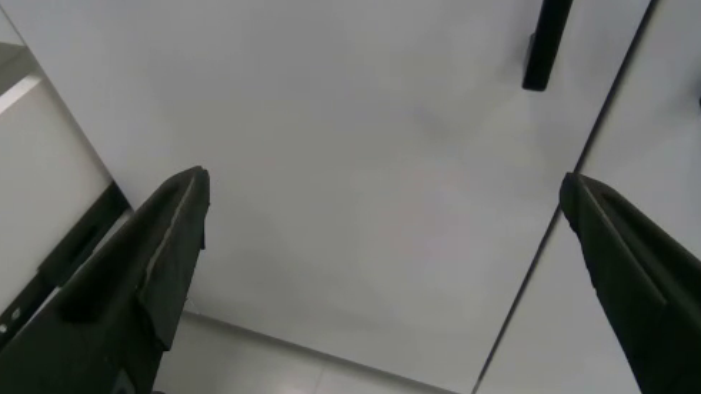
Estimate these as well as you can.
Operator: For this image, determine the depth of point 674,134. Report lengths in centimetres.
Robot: About 23.3 centimetres
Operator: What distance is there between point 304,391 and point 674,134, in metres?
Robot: About 0.546 metres
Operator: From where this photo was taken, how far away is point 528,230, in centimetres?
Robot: About 31.3 centimetres
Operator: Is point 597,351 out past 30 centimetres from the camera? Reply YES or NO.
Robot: YES
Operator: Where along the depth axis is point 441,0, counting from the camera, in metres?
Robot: About 0.226 metres
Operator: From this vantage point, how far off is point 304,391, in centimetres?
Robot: About 63.2 centimetres
